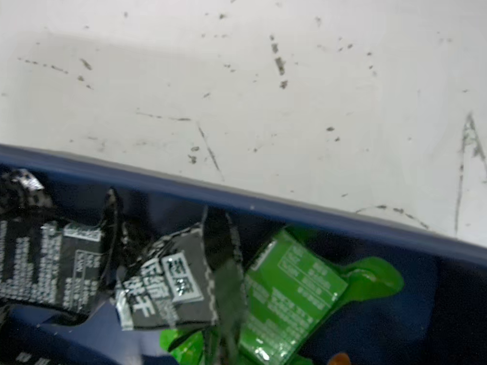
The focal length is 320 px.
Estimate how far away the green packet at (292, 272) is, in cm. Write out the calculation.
Real span ≈ 3.3 cm
Edge pixels: (270, 240), (325, 319)
Apparent span = √((325 - 270)² + (319 - 240)²) = 96 px
Distance from the camera = focal length · real span / apparent span = 320 · 3.3 / 96 = 11.0 cm
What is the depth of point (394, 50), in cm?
12.9
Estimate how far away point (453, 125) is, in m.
0.130
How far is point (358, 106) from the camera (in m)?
0.132
